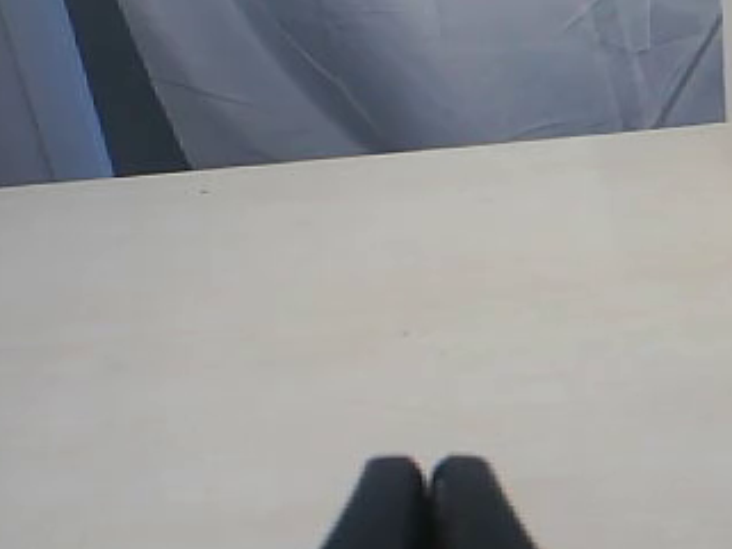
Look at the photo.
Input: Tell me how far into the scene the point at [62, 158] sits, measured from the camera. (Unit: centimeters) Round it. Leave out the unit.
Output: 108
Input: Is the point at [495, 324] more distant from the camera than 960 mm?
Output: no
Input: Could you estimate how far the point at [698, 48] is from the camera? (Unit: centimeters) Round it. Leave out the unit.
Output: 80
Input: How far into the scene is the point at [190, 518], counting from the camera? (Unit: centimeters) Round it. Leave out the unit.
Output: 43
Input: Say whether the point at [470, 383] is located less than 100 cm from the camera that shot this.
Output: yes
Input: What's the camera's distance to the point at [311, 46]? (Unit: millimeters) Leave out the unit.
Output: 922
